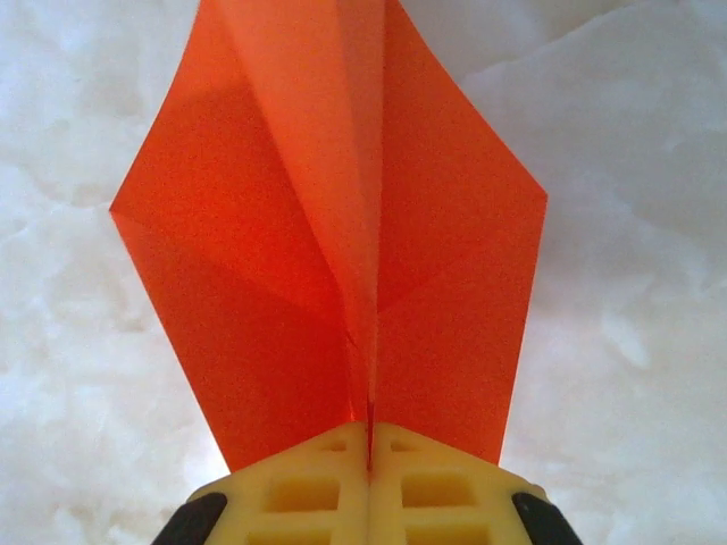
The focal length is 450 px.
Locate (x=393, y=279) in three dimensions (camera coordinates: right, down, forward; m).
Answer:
(0.005, 0.000, 0.080)

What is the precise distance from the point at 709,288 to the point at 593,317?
0.030 metres

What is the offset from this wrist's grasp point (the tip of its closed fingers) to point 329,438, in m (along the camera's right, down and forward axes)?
(-0.007, -0.006, -0.011)

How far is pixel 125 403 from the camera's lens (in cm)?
15.1

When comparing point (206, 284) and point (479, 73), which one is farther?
point (479, 73)

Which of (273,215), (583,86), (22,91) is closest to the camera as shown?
(273,215)

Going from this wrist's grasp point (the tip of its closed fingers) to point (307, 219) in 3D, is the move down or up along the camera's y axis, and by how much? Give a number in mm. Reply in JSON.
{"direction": "up", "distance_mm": 46}

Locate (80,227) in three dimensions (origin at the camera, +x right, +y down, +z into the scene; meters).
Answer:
(-0.091, -0.016, 0.143)

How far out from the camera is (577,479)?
0.132m

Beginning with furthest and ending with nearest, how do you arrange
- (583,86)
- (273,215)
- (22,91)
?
(22,91) → (583,86) → (273,215)

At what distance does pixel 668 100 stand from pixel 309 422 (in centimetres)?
11.8

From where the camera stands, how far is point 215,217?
0.083 meters

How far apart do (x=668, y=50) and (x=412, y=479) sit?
4.69 inches

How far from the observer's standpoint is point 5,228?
14.7 cm

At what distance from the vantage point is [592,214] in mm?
119

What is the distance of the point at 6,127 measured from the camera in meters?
0.141

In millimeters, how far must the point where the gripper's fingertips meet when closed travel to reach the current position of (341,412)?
9

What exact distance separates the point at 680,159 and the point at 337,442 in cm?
11.1

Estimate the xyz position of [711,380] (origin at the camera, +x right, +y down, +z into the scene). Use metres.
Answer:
(0.096, 0.029, 0.122)

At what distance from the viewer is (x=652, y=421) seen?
0.413 ft

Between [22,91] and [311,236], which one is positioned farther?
[22,91]

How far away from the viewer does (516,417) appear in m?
0.131

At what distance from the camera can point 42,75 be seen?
0.447ft

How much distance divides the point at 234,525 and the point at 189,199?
56 millimetres

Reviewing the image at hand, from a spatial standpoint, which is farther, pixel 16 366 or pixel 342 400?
pixel 16 366

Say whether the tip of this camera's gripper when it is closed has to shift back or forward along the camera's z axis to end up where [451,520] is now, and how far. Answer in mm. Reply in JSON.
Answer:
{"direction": "back", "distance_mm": 35}

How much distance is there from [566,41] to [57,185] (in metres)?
0.156
